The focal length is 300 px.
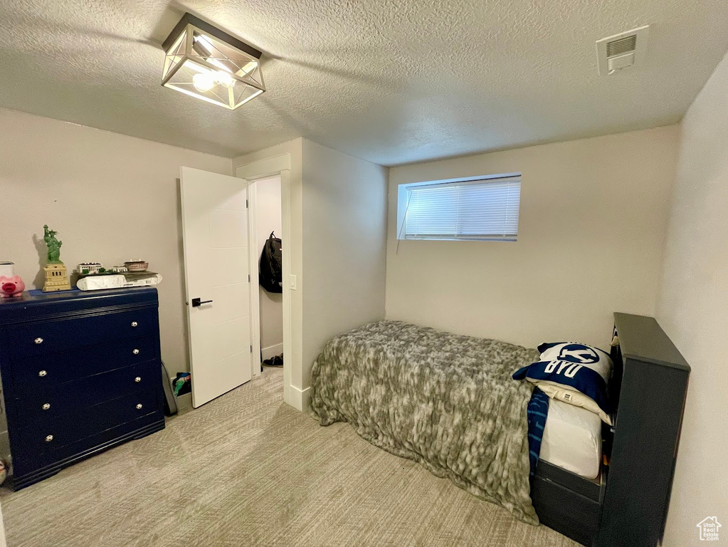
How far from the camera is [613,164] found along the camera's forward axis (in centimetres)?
218

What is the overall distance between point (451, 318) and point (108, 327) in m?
2.86

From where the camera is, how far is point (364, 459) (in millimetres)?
2146

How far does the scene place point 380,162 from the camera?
10.3 feet

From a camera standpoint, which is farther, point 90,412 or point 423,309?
point 423,309

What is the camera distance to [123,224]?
249 centimetres

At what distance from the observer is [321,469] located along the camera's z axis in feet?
6.66

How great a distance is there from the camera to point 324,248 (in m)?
2.71

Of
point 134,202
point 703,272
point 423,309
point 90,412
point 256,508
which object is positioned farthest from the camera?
point 423,309

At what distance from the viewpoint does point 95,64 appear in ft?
4.58

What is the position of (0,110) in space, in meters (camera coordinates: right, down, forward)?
(-2.34, -1.05, 1.92)

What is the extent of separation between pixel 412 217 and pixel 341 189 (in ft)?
3.12

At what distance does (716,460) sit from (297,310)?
2404mm

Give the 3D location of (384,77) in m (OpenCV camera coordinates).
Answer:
(0.10, -0.96, 1.47)

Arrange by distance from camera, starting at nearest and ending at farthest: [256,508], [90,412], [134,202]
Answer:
[256,508]
[90,412]
[134,202]

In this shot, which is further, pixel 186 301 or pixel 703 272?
pixel 186 301

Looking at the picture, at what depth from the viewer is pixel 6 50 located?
129cm

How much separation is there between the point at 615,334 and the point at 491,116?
5.88ft

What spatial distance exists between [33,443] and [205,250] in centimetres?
165

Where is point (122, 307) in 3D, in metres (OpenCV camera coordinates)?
(-1.73, 0.24, 2.14)

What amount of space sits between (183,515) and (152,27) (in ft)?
7.77

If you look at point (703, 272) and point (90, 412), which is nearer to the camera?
point (703, 272)

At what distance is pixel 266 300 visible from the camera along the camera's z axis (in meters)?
3.65
